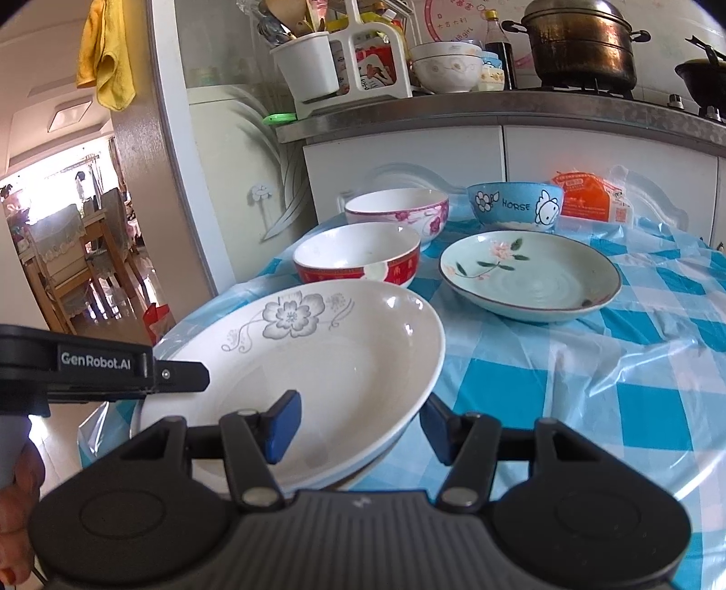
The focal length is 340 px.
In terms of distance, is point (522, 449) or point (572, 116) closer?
point (522, 449)

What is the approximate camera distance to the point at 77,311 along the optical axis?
194.0cm

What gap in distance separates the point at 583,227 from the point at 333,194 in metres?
0.473

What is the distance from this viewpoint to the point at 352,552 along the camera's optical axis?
4.3cm

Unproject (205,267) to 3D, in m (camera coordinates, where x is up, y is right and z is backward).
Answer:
(0.089, -0.278, -0.554)

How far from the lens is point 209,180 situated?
55.7cm

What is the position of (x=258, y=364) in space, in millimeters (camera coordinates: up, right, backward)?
(-29, -64, -203)

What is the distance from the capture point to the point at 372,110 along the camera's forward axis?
505 mm

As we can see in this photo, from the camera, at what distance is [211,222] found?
1.760 ft

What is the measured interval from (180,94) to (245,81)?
0.668 feet

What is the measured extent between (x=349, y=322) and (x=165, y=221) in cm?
52.7

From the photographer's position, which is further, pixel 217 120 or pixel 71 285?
pixel 71 285

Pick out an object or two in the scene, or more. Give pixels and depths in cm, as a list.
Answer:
- orange packet (590, 197): 36.4 cm
- pink-flowered bowl (399, 215): 34.1 cm
- grey flower (292, 316): 22.1 cm
- utensil rack (340, 59): 49.3 cm
- blue checked plastic cloth (590, 363): 19.1 cm
- pale green plate (531, 274): 29.6 cm

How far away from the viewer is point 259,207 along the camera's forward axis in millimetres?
679

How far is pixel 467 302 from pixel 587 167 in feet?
1.193

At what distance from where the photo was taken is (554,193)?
0.998ft

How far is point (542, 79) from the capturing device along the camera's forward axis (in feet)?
1.743

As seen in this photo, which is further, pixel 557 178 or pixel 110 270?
pixel 110 270
